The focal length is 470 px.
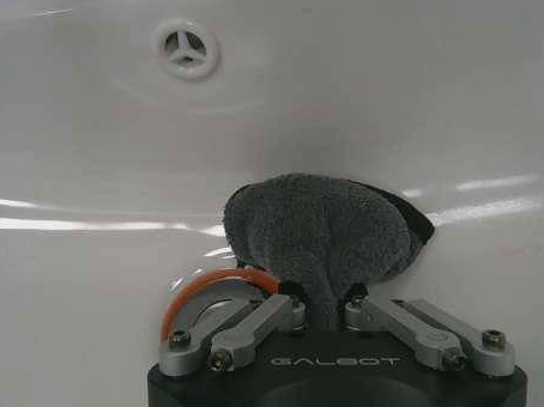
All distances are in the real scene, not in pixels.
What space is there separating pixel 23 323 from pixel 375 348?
0.21 m

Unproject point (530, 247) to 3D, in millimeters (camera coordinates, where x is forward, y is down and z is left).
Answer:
(209, 20, -119)

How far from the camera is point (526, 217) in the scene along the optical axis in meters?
0.21

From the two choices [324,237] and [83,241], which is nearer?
[324,237]

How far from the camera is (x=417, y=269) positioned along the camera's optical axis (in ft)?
0.72

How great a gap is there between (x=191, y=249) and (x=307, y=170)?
7.8 cm

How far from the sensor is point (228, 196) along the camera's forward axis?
0.25m

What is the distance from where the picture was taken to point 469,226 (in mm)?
218

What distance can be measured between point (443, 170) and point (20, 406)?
0.24m

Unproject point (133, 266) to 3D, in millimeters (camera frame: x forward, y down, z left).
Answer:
(261, 34, 76)

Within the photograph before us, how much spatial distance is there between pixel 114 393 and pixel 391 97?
0.638 feet

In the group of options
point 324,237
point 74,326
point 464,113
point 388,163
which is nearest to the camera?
point 324,237

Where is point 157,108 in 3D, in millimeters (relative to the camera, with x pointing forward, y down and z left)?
(226, -46, 55)

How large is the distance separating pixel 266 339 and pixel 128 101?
143 millimetres

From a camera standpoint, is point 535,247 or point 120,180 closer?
point 535,247

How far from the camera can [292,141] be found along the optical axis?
227mm

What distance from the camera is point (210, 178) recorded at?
0.819 ft

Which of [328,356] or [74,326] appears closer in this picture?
[328,356]

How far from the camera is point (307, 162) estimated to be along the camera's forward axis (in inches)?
9.20

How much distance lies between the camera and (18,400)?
246 millimetres

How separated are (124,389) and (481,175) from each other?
7.96 inches

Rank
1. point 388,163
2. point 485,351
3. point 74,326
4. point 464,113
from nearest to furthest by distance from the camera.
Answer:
point 485,351, point 464,113, point 388,163, point 74,326

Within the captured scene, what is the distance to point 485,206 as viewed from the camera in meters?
0.22
